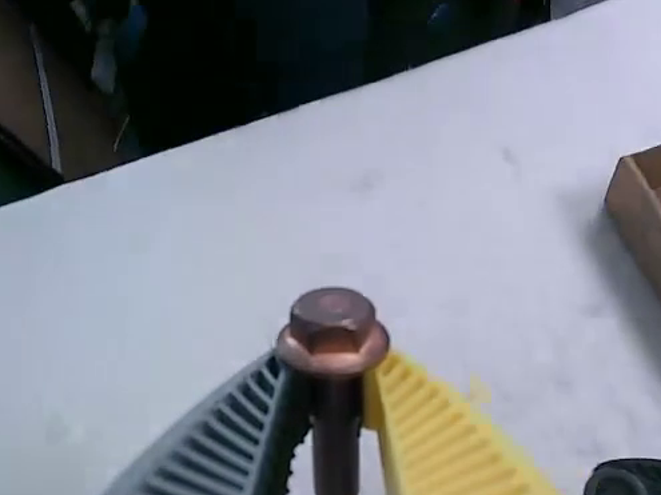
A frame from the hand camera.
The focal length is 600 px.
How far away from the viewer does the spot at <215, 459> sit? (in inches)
Approximately 3.6 inches.
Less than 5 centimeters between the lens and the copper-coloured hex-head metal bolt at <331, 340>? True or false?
false
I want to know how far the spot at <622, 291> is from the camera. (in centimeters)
Maybe 37.2 centimeters.
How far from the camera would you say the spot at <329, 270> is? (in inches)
It's roughly 17.2 inches from the lens.
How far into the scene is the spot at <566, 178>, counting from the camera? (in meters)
Somewhere near 0.419 meters.
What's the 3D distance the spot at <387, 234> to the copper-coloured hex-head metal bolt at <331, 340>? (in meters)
approx 0.326 meters
